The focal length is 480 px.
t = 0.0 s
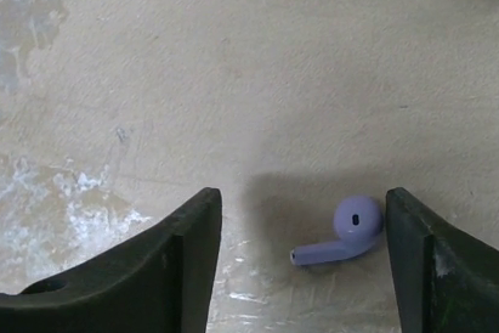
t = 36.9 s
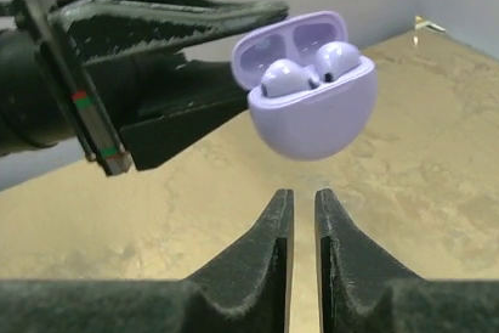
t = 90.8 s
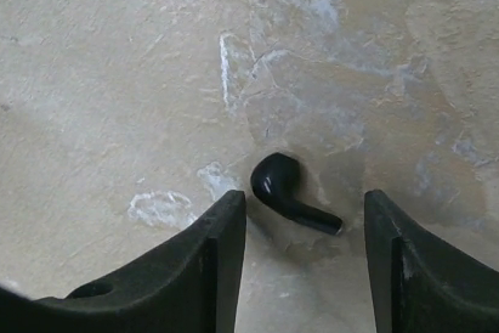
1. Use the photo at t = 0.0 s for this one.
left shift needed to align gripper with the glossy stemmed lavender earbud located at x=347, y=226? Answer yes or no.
no
